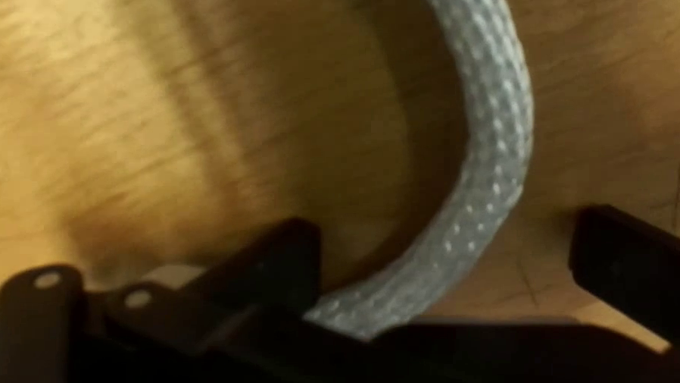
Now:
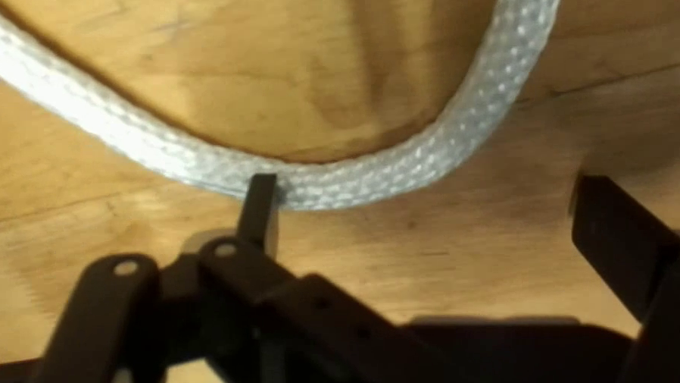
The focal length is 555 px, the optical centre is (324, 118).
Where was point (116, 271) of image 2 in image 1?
on the gripper
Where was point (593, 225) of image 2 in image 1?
on the gripper
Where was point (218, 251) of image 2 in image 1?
on the gripper
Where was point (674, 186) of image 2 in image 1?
out of view
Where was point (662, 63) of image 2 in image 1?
out of view
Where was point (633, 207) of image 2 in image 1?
on the gripper
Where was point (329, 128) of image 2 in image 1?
out of view
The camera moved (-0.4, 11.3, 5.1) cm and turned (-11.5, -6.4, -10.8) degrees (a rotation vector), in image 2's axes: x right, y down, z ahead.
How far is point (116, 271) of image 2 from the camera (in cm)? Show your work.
Same point in image 1: it moves with the camera, so can't triangulate
Depth ≈ 10.5 cm
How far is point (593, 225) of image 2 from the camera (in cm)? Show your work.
Same point in image 1: it moves with the camera, so can't triangulate
Depth ≈ 15.0 cm
